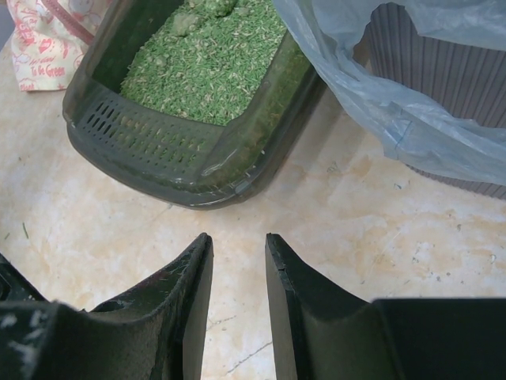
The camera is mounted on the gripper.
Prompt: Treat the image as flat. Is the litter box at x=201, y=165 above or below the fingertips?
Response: In the image, the litter box at x=201, y=165 is above the fingertips.

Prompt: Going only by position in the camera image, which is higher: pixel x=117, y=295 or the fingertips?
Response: In the camera image, the fingertips appear higher than pixel x=117, y=295.

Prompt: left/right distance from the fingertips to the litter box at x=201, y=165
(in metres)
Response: That's 0.034 m to the left.

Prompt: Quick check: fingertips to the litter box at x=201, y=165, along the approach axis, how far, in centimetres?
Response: Around 10.9 cm to go.

